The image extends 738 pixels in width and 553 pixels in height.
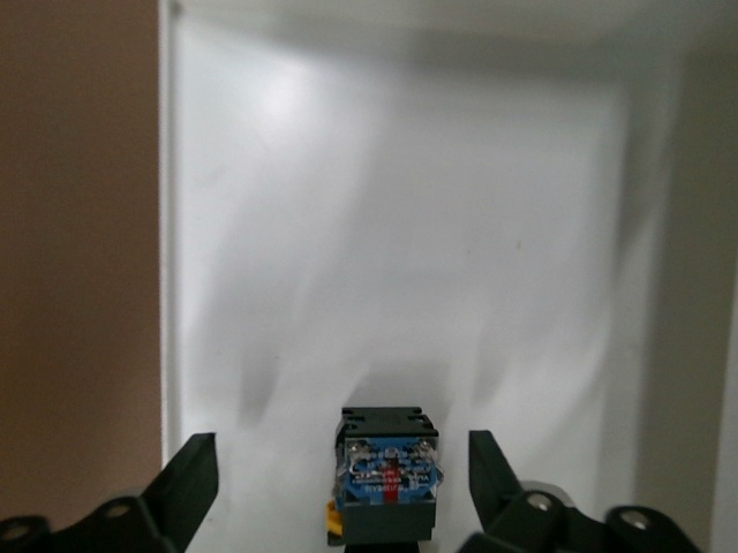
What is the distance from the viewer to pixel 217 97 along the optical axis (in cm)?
16.1

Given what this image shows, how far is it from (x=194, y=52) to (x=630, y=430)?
9.21 inches

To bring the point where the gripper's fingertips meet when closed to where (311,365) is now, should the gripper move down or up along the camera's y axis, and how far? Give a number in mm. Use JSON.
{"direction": "up", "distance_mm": 25}

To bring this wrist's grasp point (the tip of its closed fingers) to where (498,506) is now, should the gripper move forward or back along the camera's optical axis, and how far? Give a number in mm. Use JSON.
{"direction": "back", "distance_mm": 49}

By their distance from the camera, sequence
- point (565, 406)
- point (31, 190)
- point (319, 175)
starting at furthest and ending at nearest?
point (31, 190), point (565, 406), point (319, 175)

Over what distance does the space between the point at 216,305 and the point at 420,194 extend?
0.09 m

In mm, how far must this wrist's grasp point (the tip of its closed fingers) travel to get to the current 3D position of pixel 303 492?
37

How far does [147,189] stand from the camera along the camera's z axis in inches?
9.24

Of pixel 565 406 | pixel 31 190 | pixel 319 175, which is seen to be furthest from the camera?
pixel 31 190

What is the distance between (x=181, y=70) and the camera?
15.8 centimetres

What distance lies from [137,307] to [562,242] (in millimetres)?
215

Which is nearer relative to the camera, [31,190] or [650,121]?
[650,121]

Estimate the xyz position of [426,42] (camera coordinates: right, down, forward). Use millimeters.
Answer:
(21, -90, 168)

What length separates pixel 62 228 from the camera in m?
0.23

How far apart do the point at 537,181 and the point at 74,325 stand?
0.794 feet

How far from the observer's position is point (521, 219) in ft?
0.59

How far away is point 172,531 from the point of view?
0.12 m

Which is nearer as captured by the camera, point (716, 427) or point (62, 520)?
point (716, 427)

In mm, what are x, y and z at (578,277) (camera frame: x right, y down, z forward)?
(86, -1, 185)

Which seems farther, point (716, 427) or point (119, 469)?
point (119, 469)

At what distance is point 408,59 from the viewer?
16.8 centimetres

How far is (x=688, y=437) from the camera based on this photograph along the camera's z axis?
198mm

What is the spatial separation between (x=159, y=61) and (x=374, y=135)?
13.8 centimetres

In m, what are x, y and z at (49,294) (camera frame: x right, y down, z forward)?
(-0.171, 0.008, 0.234)

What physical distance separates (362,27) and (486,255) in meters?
0.10

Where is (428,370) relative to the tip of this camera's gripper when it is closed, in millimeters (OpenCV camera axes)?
(34, -22, 18)

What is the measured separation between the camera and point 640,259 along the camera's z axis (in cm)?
18.8
